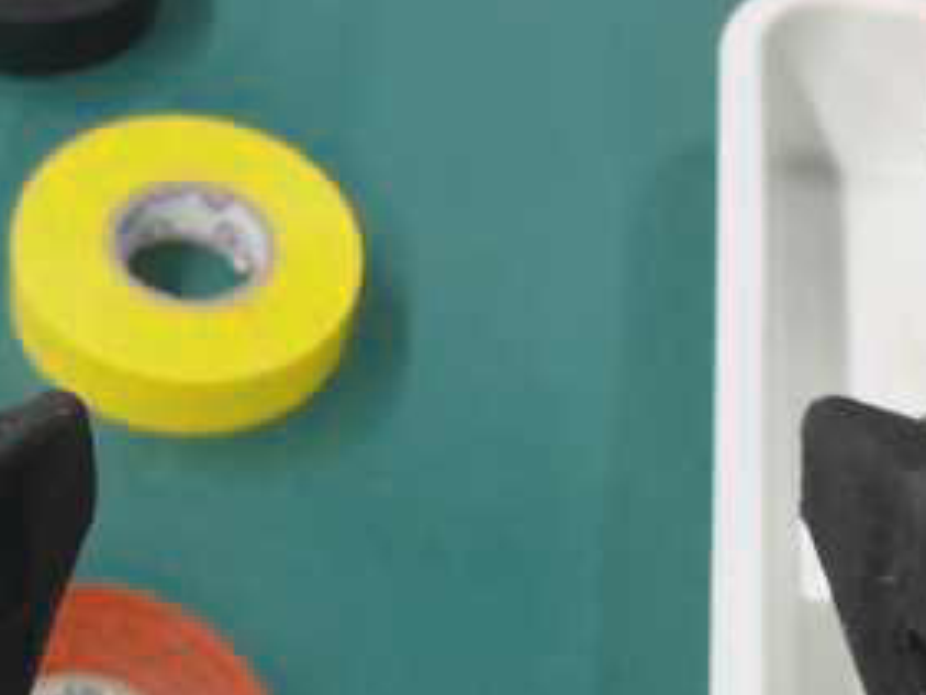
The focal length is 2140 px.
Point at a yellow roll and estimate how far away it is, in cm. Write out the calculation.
Location: (163, 363)
Endpoints: (11, 275), (360, 275)
Span in pixels = 360 − 11 = 349 px
Real span ≈ 7.3 cm
Distance from the camera = focal length × real span ÷ span in pixels = 2140 × 7.3 ÷ 349 = 44.8 cm
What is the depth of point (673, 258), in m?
0.50
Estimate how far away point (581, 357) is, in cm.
48.0
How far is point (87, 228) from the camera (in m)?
0.45
